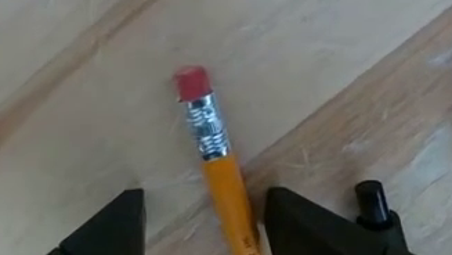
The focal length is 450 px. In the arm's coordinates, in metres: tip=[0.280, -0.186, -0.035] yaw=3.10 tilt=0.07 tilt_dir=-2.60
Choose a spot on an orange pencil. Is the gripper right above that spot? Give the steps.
Orange pencil: pixel (226, 182)
Going straight down, the gripper lands at: (202, 201)
Error right in the image ≈ 0.001 m
Error up in the image ≈ 0.014 m
Image right, in the arm's axes = (cos(yaw), sin(yaw)) = (cos(3.10), sin(3.10)) = (-0.999, 0.042)
Image up, in the arm's axes = (-sin(yaw), cos(yaw)) = (-0.042, -0.999)
Move = error right × image right + error up × image up = 0.001 × (-0.999, 0.042) + 0.014 × (-0.042, -0.999) = (-0.002, -0.014) m
Goal = tip + move = (0.280, -0.186) + (-0.002, -0.014) = (0.278, -0.200) m
Distance to move = √((-0.002)² + (-0.014)²) = 0.014 m
Lined up (within 0.02 m)? 0.014 < 0.02, so yes
